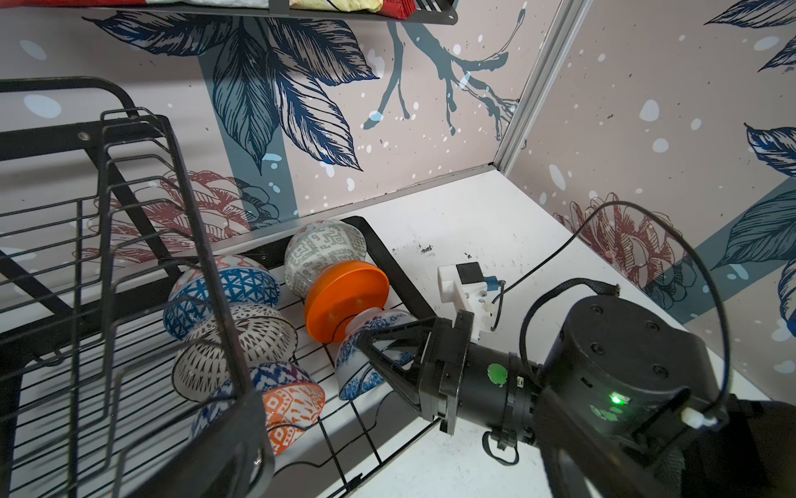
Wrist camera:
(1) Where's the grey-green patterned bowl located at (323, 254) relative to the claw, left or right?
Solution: left
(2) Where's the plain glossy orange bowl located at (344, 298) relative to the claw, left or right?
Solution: left
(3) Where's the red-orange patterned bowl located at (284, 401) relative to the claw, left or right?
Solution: left
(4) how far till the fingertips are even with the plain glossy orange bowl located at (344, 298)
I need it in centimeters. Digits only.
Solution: 22.9
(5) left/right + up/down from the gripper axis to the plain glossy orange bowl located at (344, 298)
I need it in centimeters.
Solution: left 6.6, then down 13.3
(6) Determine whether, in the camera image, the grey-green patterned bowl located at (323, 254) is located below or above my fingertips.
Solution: above
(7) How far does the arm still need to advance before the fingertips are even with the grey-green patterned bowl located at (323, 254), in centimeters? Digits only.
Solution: 31.4
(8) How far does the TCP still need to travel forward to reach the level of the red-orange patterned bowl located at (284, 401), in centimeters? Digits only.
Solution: 9.7
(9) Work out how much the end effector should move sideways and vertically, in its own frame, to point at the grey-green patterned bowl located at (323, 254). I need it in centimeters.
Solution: left 11.2, then down 12.0
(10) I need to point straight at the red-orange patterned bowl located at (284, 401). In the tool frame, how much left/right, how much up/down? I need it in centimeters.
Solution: left 9.8, then down 13.7
